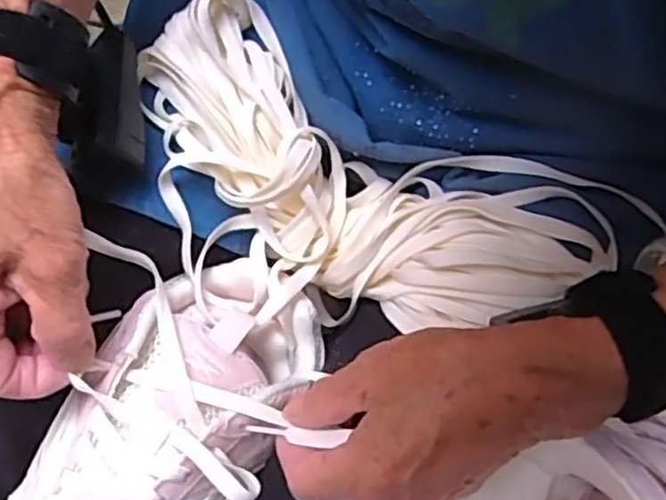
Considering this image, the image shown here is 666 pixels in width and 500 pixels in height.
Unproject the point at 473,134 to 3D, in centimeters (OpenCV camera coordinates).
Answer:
(7.6, -6.3, 37.7)

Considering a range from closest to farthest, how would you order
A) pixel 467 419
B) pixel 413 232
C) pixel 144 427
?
1. pixel 467 419
2. pixel 144 427
3. pixel 413 232

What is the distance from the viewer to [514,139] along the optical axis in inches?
14.62

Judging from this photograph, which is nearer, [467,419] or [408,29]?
[467,419]

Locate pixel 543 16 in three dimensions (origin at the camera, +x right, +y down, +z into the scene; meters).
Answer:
(0.090, -0.100, 0.298)

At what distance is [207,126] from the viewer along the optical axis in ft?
1.224

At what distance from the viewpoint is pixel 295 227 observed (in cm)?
38.2

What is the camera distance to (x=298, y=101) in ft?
1.246

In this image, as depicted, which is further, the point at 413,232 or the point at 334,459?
the point at 413,232

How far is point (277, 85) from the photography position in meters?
0.380

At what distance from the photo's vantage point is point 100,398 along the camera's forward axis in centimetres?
31.8

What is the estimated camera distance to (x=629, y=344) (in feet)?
0.849

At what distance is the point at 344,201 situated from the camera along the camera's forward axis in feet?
1.286

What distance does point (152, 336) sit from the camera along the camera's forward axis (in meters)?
0.339

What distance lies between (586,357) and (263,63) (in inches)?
8.95

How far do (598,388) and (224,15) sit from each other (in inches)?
10.45

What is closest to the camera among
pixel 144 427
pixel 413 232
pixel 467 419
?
pixel 467 419

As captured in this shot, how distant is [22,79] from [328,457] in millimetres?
200

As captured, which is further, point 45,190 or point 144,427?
point 144,427

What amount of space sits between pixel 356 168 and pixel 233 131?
73 millimetres

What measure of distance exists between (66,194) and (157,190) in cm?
8.0

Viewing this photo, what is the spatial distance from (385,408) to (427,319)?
92 mm

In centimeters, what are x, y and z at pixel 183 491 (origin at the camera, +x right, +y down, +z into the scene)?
(-6.9, 11.1, 32.0)
